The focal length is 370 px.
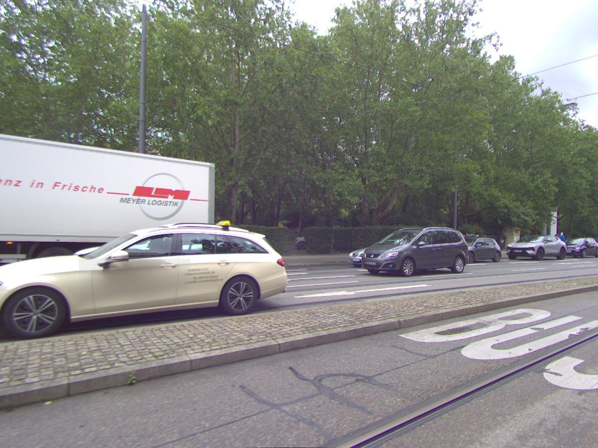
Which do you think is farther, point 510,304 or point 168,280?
point 510,304

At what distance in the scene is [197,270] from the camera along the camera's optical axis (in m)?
5.94

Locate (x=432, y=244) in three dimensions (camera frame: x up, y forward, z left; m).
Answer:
(-0.73, 13.86, -5.00)

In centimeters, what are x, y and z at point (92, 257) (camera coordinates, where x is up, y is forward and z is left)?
(-46, 520, 296)

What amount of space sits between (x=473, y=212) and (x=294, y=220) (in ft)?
73.0

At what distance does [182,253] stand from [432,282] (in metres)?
7.35

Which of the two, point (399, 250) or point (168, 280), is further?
point (399, 250)

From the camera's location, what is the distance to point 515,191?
38.8 metres

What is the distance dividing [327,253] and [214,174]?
37.2 ft

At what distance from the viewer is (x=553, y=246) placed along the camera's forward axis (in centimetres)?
2605

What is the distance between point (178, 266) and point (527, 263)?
18.6 meters

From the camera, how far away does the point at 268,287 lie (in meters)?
6.72

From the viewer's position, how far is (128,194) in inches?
420

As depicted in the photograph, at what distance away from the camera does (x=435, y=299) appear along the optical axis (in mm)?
7225

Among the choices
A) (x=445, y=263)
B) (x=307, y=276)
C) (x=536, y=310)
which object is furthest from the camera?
(x=445, y=263)

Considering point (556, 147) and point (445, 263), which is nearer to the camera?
point (445, 263)

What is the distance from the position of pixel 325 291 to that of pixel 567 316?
4.64 metres

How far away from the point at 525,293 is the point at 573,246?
2657 centimetres

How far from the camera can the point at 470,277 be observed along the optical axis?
11993 millimetres

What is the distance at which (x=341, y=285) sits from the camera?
9.42 meters

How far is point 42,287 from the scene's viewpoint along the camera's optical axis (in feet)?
15.7

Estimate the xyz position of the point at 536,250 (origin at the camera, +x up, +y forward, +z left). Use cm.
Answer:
(-173, 2511, -1597)

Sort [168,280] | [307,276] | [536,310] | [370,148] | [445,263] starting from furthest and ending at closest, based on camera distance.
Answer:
[370,148] > [445,263] > [307,276] > [536,310] > [168,280]
